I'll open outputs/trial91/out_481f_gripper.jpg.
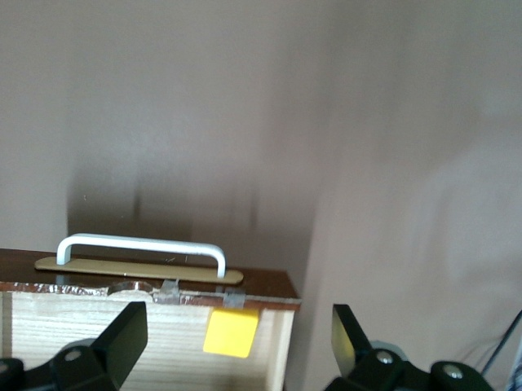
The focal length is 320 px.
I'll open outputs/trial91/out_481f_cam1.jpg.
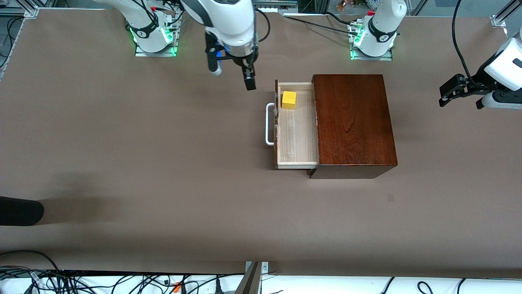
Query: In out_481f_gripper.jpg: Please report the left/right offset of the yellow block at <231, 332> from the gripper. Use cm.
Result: left 2.1
